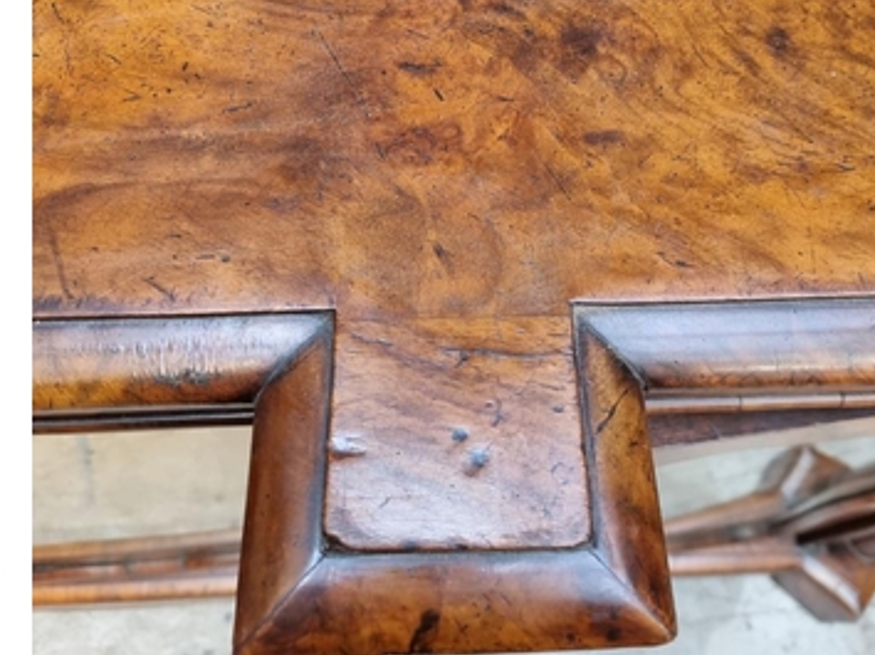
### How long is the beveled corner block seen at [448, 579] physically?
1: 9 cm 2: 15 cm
2

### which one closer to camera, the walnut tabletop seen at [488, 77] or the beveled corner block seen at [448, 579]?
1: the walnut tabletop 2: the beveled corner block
2

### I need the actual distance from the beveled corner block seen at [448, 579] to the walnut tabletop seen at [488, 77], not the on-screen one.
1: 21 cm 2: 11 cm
1

